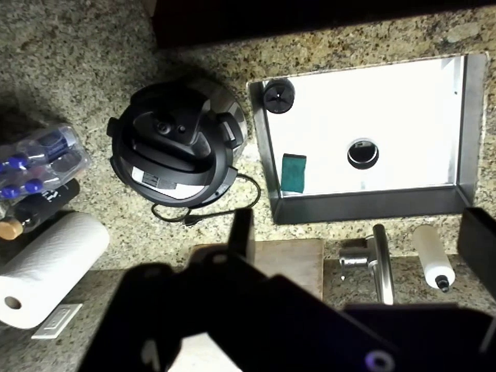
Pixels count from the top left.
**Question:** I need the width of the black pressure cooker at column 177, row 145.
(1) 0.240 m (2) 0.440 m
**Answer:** 1

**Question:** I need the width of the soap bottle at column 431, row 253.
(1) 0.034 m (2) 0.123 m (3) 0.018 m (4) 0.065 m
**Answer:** 4

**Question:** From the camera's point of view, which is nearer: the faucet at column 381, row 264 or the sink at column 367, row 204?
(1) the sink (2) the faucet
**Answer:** 2

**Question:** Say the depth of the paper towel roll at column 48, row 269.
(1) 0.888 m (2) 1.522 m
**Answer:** 1

